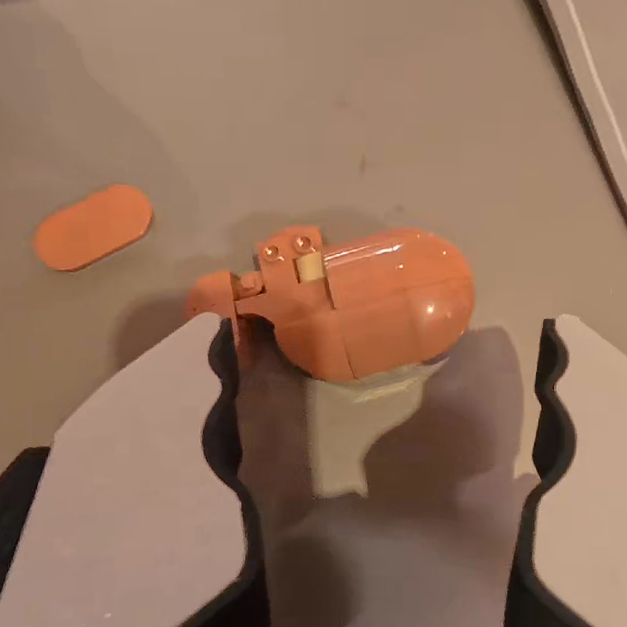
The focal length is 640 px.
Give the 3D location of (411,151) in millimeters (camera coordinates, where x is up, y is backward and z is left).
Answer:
(45, -184, -29)

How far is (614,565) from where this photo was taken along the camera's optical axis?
0.224 feet

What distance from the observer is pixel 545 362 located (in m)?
0.115

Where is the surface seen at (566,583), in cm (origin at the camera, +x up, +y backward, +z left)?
(-3.1, -6.7, -2.9)

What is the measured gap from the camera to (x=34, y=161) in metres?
0.189

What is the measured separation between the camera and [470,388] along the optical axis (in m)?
0.168

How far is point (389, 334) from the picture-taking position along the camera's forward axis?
0.473 feet

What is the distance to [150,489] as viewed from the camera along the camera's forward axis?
3.33 inches

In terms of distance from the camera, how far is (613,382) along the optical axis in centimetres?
9.9

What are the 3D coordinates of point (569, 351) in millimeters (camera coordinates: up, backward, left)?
(-7, -107, -45)

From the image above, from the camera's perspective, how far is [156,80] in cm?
19.3

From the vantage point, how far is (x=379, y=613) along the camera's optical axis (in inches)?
6.18
